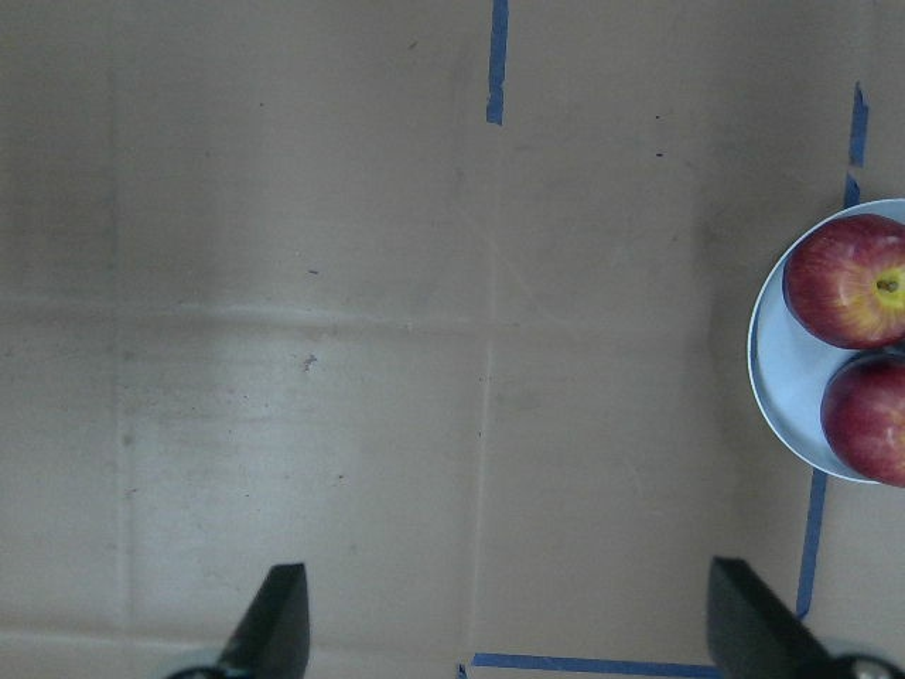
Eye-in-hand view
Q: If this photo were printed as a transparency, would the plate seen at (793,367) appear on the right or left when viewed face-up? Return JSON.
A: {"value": "right"}
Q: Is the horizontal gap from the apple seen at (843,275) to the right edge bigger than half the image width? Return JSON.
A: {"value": "no"}
